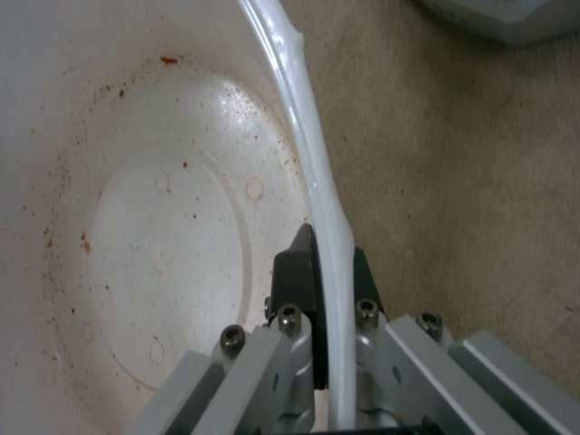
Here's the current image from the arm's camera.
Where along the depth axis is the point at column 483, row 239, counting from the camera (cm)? around 59.4 centimetres
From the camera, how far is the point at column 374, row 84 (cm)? around 67.7 centimetres
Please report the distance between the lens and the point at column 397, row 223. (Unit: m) around 0.666 metres
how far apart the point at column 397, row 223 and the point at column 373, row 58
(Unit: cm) around 28.7 centimetres
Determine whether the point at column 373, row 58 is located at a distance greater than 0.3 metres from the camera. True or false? true
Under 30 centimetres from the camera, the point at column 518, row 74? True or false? false
